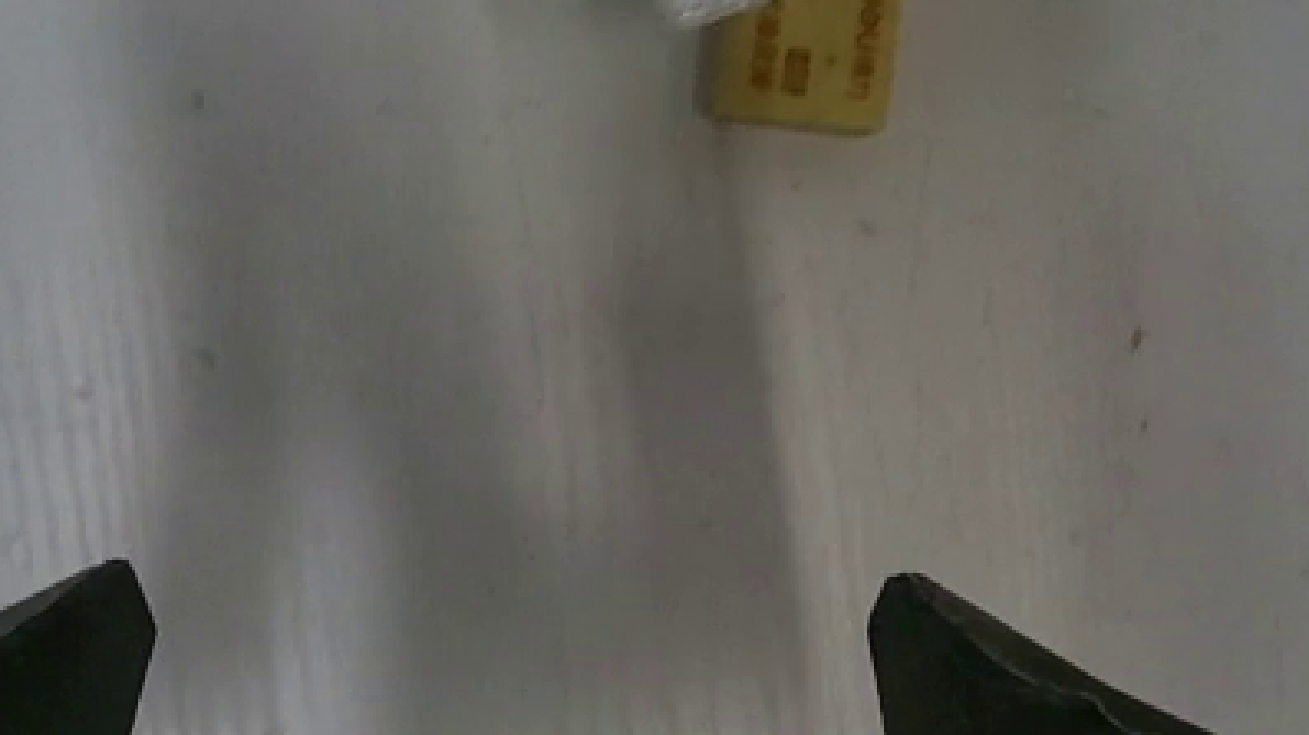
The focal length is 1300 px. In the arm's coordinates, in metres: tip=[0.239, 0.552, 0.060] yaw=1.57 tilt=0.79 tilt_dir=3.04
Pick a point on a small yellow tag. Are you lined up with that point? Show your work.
Small yellow tag: pixel (809, 60)
Spot straight below the gripper: (494, 552)
Offset right in the picture ~ 0.039 m
Offset up in the picture ~ 0.065 m
Picture right, in the arm's axes = (cos(yaw), sin(yaw)) = (cos(1.57), sin(1.57)) = (0.001, 1.000)
Picture up, in the arm's axes = (-sin(yaw), cos(yaw)) = (-1.000, 0.001)
Move = offset right * picture right + offset up * picture up = 0.039 * (0.001, 1.000) + 0.065 * (-1.000, 0.001) = (-0.065, 0.039) m
Goal = tip + move = (0.239, 0.552) + (-0.065, 0.039) = (0.174, 0.591) m
Distance to move = sqrt((-0.065)**2 + 0.039**2) = 0.076 m
Lined up (within 0.02 m)? 0.076 >= 0.02, so no
